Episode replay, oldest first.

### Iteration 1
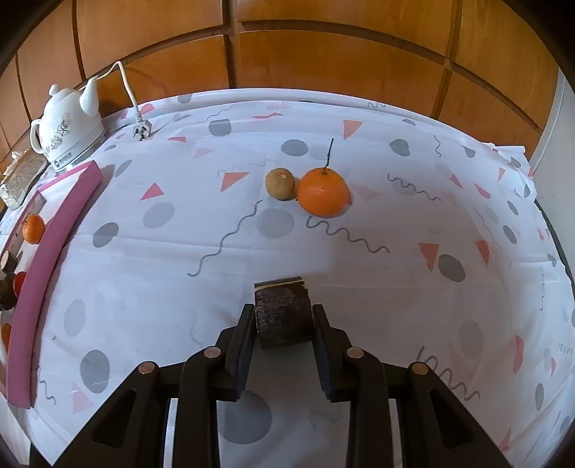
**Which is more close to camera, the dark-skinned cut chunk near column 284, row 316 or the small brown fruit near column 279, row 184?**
The dark-skinned cut chunk is closest.

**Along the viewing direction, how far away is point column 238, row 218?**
It's roughly 6.8 inches from the lens.

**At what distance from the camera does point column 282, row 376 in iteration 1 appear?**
It's roughly 4.2 inches from the lens.


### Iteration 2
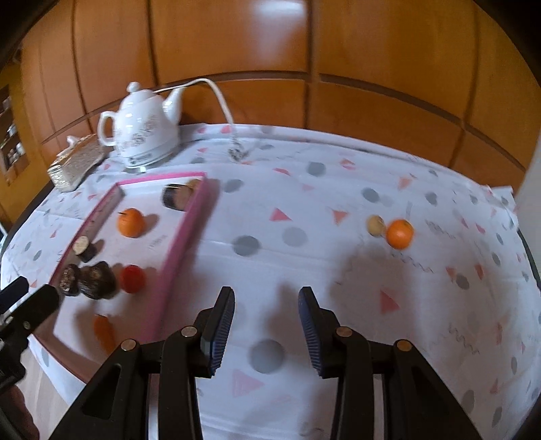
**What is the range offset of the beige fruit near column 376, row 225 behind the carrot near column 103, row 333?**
The beige fruit near column 376, row 225 is 4.0 inches farther back.

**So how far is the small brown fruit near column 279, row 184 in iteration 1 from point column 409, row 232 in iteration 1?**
It's about 4.7 inches.

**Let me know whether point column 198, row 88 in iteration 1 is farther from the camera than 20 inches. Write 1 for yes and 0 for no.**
0

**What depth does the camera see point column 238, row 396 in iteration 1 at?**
Approximately 2.6 inches.

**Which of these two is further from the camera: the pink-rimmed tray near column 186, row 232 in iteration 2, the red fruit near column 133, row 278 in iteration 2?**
The pink-rimmed tray is the more distant one.

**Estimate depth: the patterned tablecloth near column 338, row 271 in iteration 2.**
The depth is 8.4 inches.

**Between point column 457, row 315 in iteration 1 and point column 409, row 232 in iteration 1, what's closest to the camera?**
Point column 457, row 315 in iteration 1 is closest.

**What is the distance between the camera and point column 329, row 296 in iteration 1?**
I'd say 5.4 inches.

